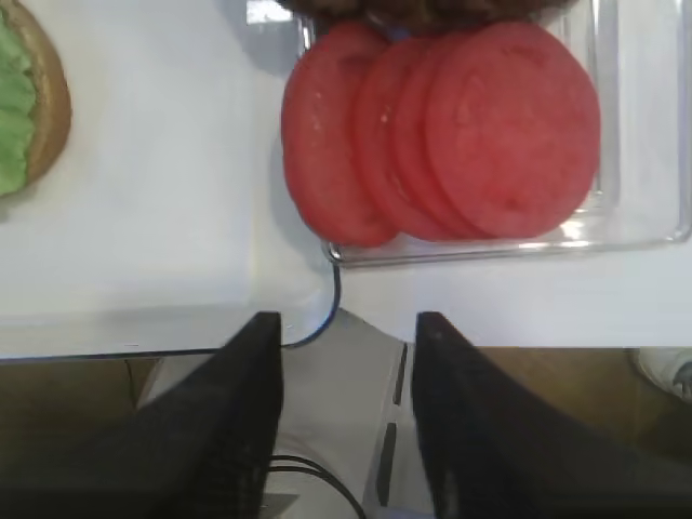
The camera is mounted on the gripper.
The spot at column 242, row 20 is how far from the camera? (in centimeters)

Roughly 23.2 cm

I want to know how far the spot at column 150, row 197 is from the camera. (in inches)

Roughly 9.9 in

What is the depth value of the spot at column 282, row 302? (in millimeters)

Roughly 254 mm

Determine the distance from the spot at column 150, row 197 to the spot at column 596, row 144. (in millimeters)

Roughly 199 mm

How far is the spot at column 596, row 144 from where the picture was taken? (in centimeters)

Roughly 21.7 cm

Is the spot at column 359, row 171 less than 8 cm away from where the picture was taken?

No

